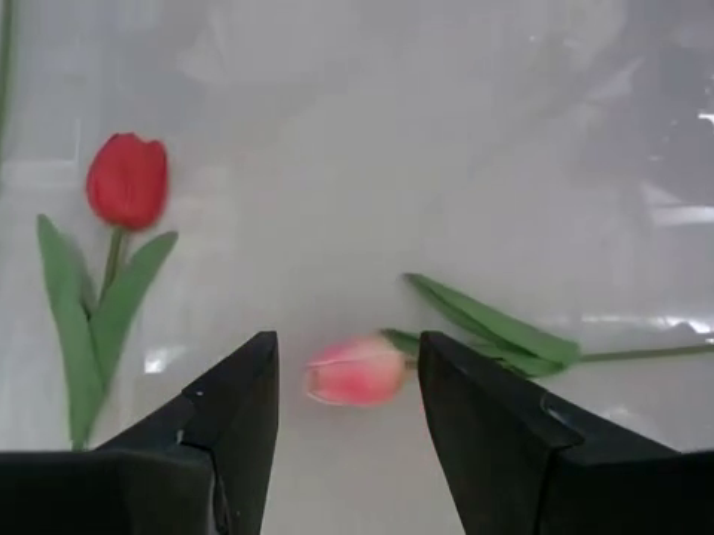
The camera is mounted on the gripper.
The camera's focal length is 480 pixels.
If this image were projected onto a see-through screen, is the red tulip @ (130, 182) on the right or left for viewers behind the screen?
Right.
Looking at this photo's reflection in a mirror, which side of the picture is the red tulip @ (130, 182) on, right or left?
Right.
